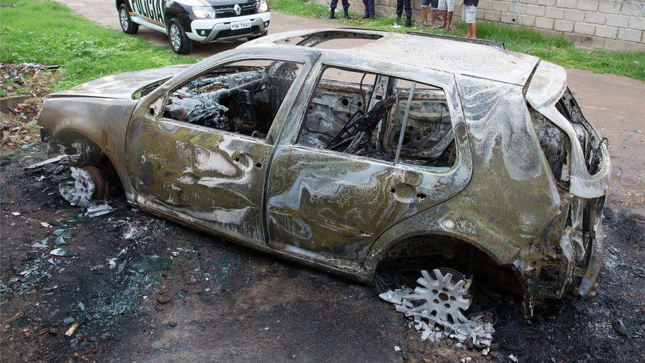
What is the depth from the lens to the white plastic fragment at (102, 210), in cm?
454.7
